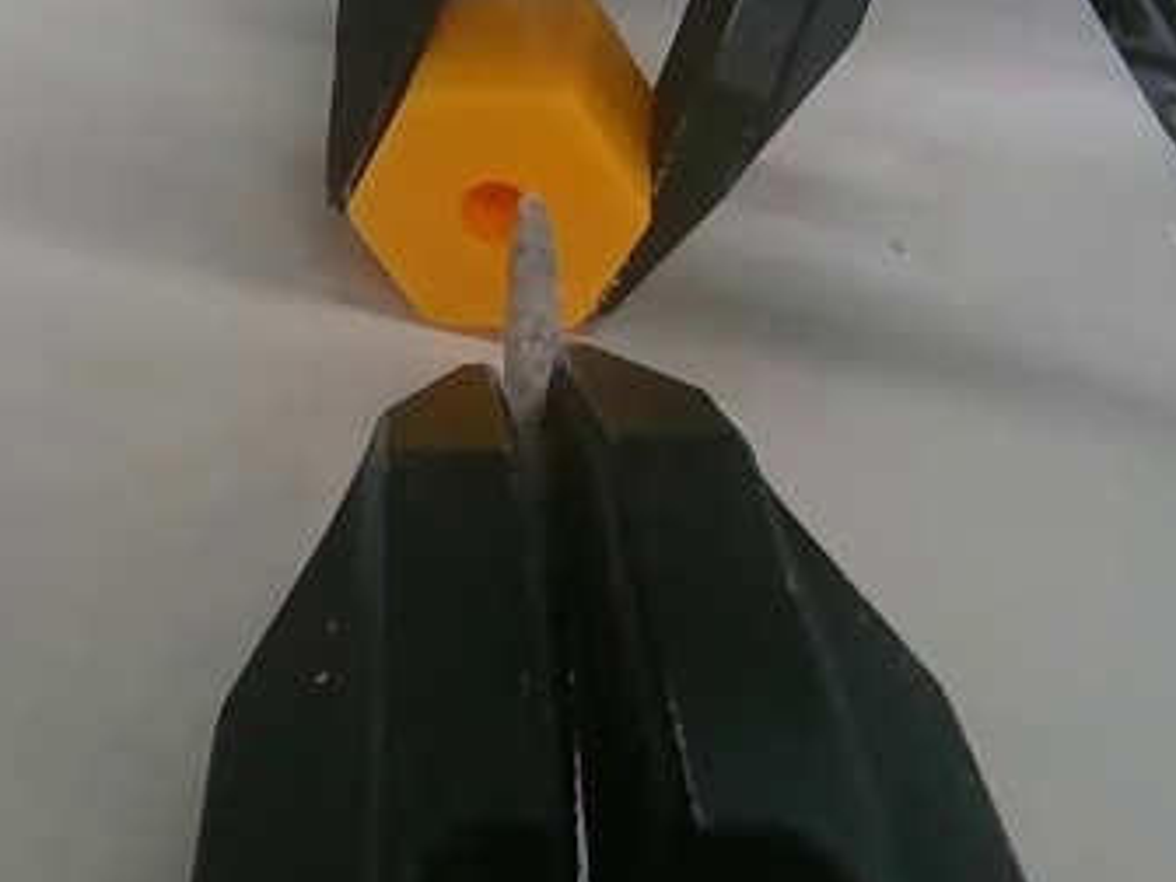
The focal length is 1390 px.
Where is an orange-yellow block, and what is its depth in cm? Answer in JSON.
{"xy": [526, 99], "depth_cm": 13.6}
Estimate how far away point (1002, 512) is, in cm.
14.0
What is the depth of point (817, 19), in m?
0.14
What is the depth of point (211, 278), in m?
0.15
